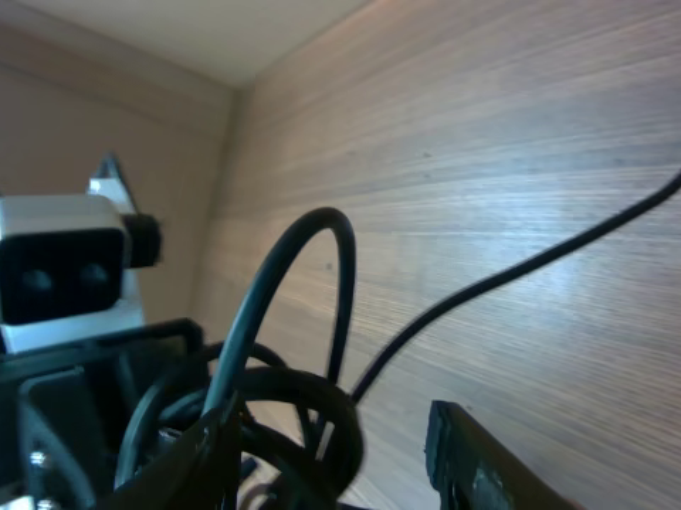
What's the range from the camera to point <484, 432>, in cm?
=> 7.6
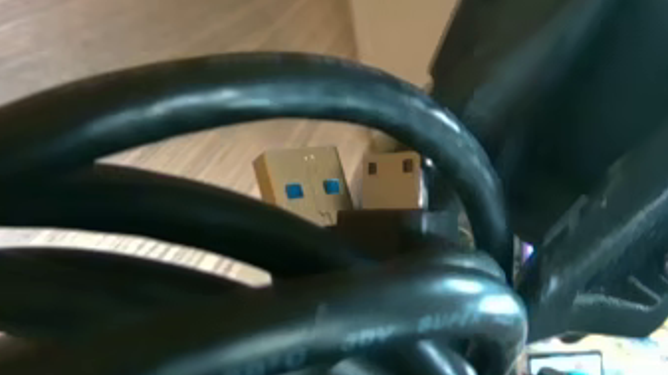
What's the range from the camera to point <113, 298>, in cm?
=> 7.0
